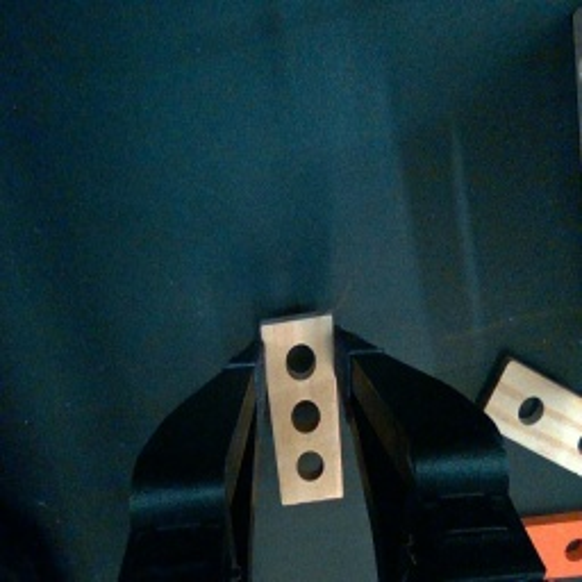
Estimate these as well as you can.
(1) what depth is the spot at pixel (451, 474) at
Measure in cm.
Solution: Roughly 7 cm
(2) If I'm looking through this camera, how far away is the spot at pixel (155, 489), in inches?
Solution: Roughly 3 in
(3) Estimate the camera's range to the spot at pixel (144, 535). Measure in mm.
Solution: Roughly 68 mm
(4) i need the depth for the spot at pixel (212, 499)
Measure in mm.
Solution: Roughly 69 mm
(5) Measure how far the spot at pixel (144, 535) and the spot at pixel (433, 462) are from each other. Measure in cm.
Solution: Roughly 6 cm
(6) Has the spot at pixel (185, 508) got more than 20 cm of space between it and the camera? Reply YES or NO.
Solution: NO
